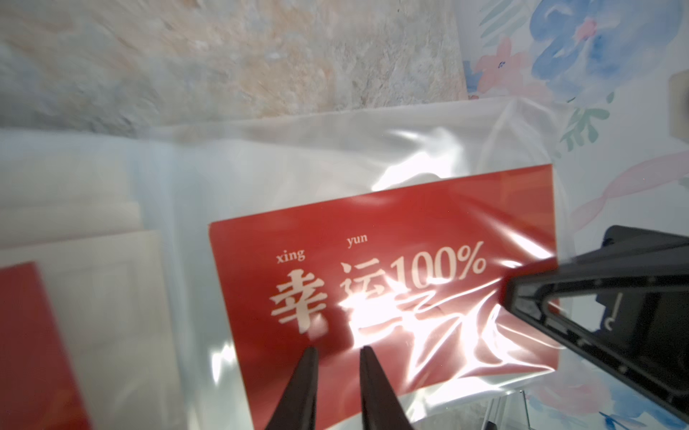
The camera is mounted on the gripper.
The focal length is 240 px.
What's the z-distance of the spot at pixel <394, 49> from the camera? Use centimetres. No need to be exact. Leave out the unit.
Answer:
23
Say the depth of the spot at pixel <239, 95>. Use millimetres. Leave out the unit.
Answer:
121
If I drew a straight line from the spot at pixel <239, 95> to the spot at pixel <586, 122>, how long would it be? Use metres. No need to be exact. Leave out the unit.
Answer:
0.46
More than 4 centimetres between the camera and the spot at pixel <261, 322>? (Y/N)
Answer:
Y
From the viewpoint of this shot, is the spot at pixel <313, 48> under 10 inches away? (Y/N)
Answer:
Y
